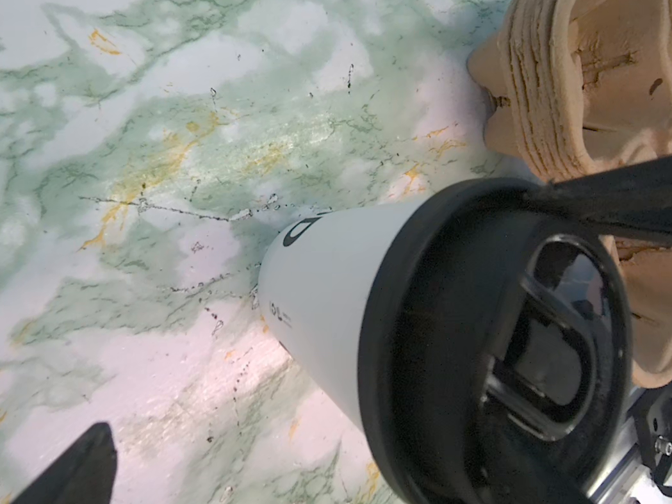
From this vantage point, how far off is the spot at pixel (63,276)?
[1] 16 cm
[2] 30 cm
[3] 8 cm
1
Please determine how far apart the spot at pixel (334,34) and the spot at pixel (243,460) are.
[1] 38 cm
[2] 10 cm
[3] 20 cm
3
whether the spot at pixel (465,147) is farther from the viewer than the spot at pixel (334,34)
[1] Yes
[2] No
1
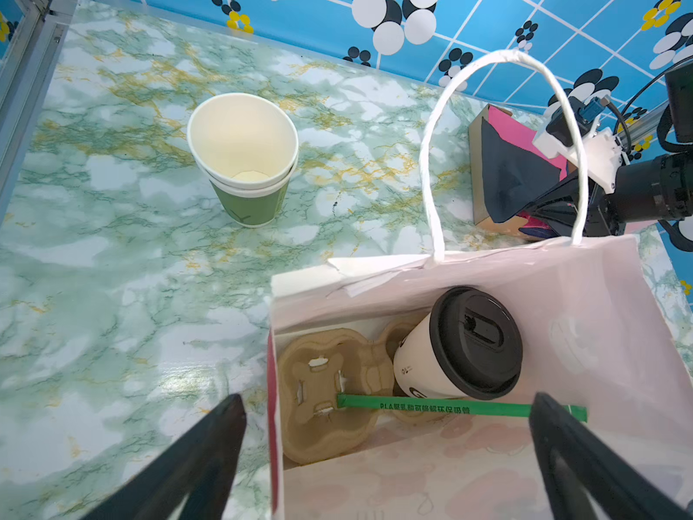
From this vantage point, how far off is the white cup seen at (420,360)?
[1] 50 cm
[2] 26 cm
[3] 13 cm
2
Please determine how far apart the white cup seen at (420,360) and the cardboard carrier seen at (326,374) are.
[1] 6 cm
[2] 12 cm
2
whether the cardboard carrier seen at (326,374) is farther from the viewer than the spot at pixel (558,474)
[1] Yes
[2] No
1
